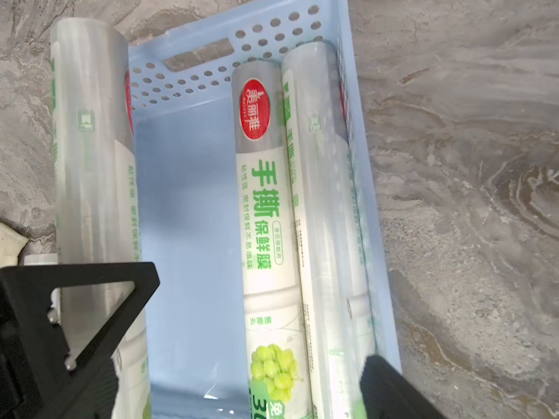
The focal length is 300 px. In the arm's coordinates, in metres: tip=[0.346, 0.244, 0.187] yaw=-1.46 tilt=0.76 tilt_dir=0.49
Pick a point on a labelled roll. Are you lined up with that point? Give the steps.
Labelled roll: pixel (262, 230)
Spot straight below the gripper: (307, 324)
Gap right in the image ~ -0.030 m
Gap up in the image ~ 0.064 m
Image right, in the arm's axes = (cos(yaw), sin(yaw)) = (cos(-1.46), sin(-1.46)) = (0.111, -0.994)
Image up, in the arm's axes = (-sin(yaw), cos(yaw)) = (0.994, 0.111)
Move = gap right * image right + gap up * image up = -0.030 * (0.111, -0.994) + 0.064 * (0.994, 0.111) = (0.060, 0.037) m
Target = tip + move = (0.346, 0.244) + (0.060, 0.037) = (0.406, 0.281) m
Distance to move = sqrt(0.060**2 + 0.037**2) = 0.070 m
Lined up (within 0.02 m)? 0.070 >= 0.02, so no
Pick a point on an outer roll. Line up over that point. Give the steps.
Outer roll: pixel (329, 230)
Spot straight below the gripper: (307, 324)
Gap right in the image ~ 0.020 m
Gap up in the image ~ 0.062 m
Image right, in the arm's axes = (cos(yaw), sin(yaw)) = (cos(-1.46), sin(-1.46)) = (0.111, -0.994)
Image up, in the arm's axes = (-sin(yaw), cos(yaw)) = (0.994, 0.111)
Move = gap right * image right + gap up * image up = 0.020 * (0.111, -0.994) + 0.062 * (0.994, 0.111) = (0.064, -0.013) m
Target = tip + move = (0.346, 0.244) + (0.064, -0.013) = (0.410, 0.231) m
Distance to move = sqrt(0.064**2 + (-0.013)**2) = 0.065 m
Lined up before moving (within 0.02 m)? 0.065 >= 0.02, so no
